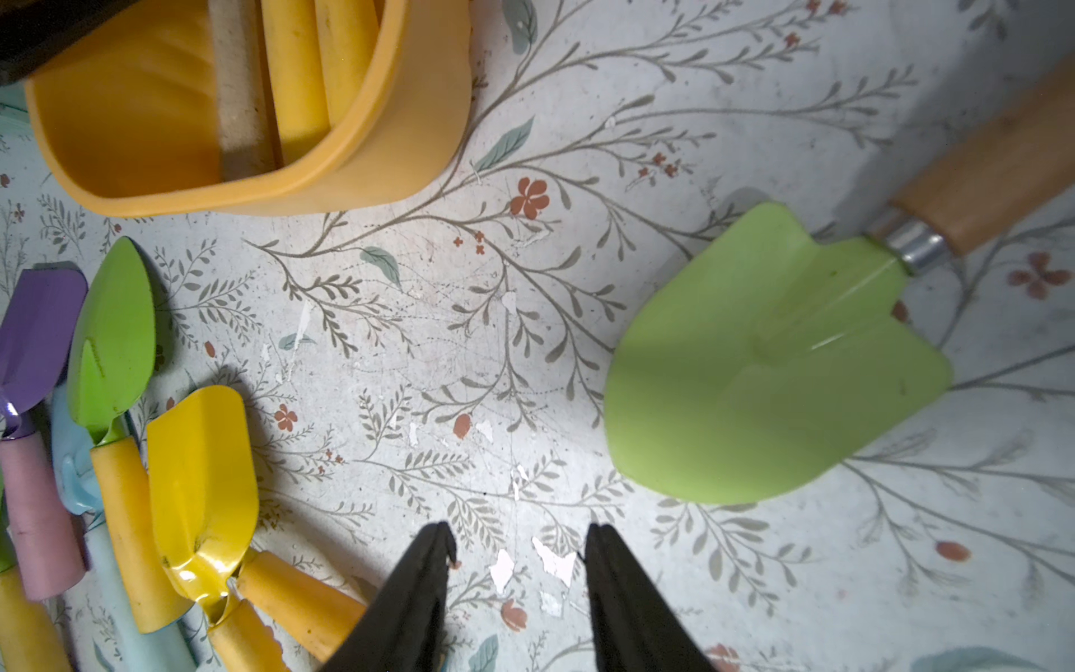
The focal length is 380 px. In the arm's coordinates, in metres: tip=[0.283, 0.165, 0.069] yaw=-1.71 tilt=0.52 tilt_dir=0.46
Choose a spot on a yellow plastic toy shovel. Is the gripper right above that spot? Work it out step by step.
Yellow plastic toy shovel: at (203, 484)
Spot straight below the gripper: (570, 457)
Gap right in the image ≈ -0.172 m
Gap up in the image ≈ -0.023 m
Image right, in the arm's axes = (cos(yaw), sin(yaw)) = (cos(-1.71), sin(-1.71)) = (-0.139, -0.990)
Image up, in the arm's axes = (-sin(yaw), cos(yaw)) = (0.990, -0.139)
Move = gap right × image right + gap up × image up = -0.172 × (-0.139, -0.990) + (-0.023) × (0.990, -0.139) = (0.001, 0.173) m
Goal = tip + move = (0.283, 0.165) + (0.001, 0.173) = (0.284, 0.338) m
Length of the move = √(0.001² + 0.173²) = 0.173 m
Lined up (within 0.02 m)? 0.173 ≥ 0.02, so no
